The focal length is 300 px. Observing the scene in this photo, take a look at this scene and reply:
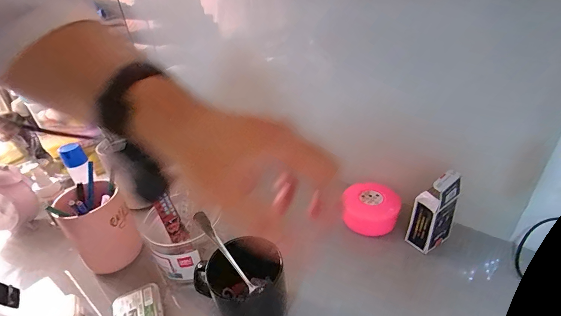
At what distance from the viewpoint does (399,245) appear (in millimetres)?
481

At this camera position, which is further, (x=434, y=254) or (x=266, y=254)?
(x=434, y=254)

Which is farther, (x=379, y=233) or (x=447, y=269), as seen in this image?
(x=379, y=233)

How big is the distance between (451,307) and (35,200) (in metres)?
0.723

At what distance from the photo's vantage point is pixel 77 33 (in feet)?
0.814

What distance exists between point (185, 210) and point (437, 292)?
1.288 feet

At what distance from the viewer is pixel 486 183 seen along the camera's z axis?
1.556ft

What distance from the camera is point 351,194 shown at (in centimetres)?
52.2

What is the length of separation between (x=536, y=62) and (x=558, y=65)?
0.021 m

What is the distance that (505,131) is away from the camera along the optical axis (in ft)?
1.358

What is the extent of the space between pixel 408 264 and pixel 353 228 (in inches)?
3.88

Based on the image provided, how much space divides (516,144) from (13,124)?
1016 millimetres

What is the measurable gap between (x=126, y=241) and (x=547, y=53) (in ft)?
1.872

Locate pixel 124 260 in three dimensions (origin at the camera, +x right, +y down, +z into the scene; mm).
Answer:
(-238, 155, 453)

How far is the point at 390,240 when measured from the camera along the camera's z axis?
19.33 inches

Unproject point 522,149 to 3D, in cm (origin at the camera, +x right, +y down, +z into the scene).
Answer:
(34.1, -1.2, 42.0)

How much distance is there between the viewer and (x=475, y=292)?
1.348 ft

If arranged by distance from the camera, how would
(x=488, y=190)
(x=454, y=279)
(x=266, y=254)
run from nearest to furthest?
(x=266, y=254)
(x=454, y=279)
(x=488, y=190)

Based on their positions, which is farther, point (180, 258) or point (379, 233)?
point (379, 233)

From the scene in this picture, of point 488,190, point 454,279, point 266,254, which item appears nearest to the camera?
point 266,254

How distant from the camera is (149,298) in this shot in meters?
0.401

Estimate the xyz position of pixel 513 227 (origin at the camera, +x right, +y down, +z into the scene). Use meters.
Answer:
(0.362, 0.108, 0.462)

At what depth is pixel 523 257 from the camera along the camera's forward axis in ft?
1.502
